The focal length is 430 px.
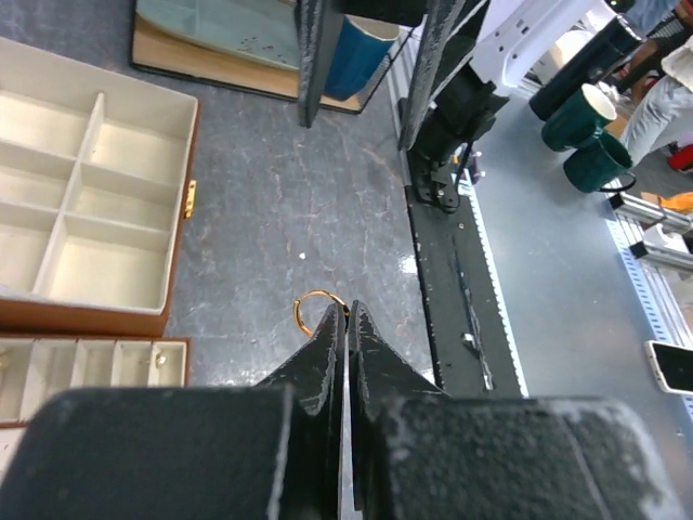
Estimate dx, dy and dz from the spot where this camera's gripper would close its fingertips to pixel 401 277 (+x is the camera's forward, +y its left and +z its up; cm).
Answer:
(35.6, -5.9, 0.0)

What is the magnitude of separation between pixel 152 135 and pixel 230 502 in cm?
46.9

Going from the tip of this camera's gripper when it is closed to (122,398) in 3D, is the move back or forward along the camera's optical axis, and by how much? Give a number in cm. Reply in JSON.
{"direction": "back", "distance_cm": 11.4}

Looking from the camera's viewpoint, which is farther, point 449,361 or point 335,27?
point 449,361

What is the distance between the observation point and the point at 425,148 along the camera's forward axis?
0.60 meters

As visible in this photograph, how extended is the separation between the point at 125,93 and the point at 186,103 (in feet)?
0.18

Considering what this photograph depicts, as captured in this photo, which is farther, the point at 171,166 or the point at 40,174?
the point at 171,166

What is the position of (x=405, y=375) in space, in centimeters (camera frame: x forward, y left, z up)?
(8.6, -1.1, -2.3)

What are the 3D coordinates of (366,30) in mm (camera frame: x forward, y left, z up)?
(498, -16, 272)

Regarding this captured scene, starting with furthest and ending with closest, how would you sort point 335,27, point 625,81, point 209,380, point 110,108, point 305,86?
point 625,81
point 110,108
point 209,380
point 335,27
point 305,86

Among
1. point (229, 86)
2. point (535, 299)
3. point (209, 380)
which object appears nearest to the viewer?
point (209, 380)

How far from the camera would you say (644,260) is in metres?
0.80

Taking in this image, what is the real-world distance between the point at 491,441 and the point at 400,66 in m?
0.78

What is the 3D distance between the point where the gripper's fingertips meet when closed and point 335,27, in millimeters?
121

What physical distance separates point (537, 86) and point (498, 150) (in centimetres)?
33.4

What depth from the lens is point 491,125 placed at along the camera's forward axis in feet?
1.77

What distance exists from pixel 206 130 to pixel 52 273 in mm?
228

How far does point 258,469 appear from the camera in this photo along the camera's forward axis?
3.2 cm

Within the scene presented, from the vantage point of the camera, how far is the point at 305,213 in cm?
48.5

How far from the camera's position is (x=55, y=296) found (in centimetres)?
32.6

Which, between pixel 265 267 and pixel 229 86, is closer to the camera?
pixel 265 267

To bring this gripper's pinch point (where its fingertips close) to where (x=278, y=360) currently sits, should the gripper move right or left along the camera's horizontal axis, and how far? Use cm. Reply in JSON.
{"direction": "left", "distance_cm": 6.6}

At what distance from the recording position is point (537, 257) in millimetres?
650

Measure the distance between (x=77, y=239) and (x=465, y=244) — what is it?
1.472 ft

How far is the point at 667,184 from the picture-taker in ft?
10.70

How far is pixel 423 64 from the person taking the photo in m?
0.15

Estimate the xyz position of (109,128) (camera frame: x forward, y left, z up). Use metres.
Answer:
(0.413, 0.238, 0.131)
